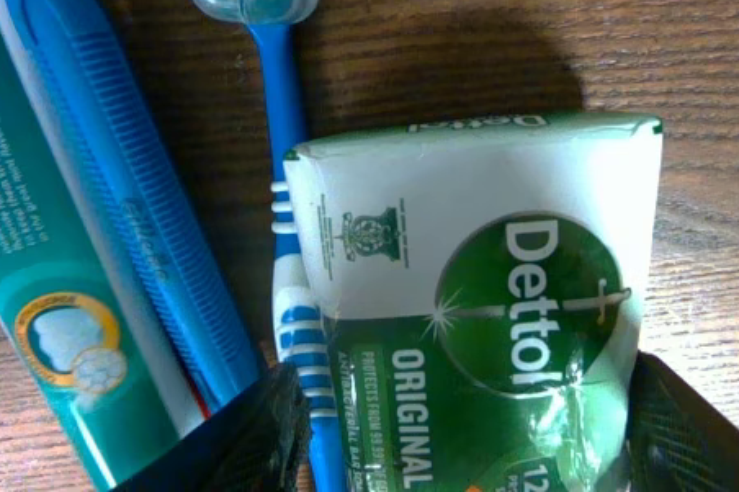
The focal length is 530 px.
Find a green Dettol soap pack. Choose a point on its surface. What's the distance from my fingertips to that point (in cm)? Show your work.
Where the fingertips would meet: at (440, 390), depth ~ 9.5 cm
Green Dettol soap pack: at (473, 219), depth ~ 7.3 cm
Forward = object depth - fingertip depth = 7.3 - 9.5 = -2.2 cm
Right of the fingertips ~ 0.5 cm
Down from the fingertips ~ -3.2 cm
Distance = sqrt(forward**2 + right**2 + down**2) = sqrt((-2.2)**2 + 0.5**2 + (-3.2)**2) = 3.9 cm
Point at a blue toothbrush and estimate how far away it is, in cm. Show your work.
Pixel: (59, 18)
Edge pixels: (82, 161), (154, 127)
Size in the image = sqrt((154 - 82)**2 + (161 - 127)**2) = 80 px
Physical size ~ 1.2 cm
Depth = focal length * physical size / size in the image = 530 * 1.2 / 80 = 8.0 cm
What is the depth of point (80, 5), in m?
0.076
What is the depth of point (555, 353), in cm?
7.6
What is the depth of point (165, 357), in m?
0.091
